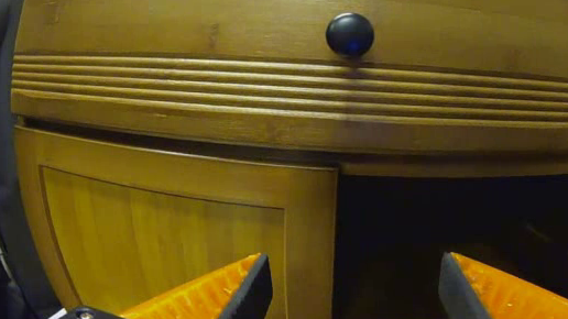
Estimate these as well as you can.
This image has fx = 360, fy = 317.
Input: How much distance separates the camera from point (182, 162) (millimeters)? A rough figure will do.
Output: Around 211 mm.
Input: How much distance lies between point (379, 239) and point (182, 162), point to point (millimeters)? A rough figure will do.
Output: Around 370 mm.
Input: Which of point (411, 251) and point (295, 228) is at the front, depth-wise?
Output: Point (295, 228).
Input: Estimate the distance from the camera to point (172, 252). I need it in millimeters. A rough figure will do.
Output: Around 238 mm.
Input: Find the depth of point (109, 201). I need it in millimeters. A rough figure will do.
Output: Around 233 mm.
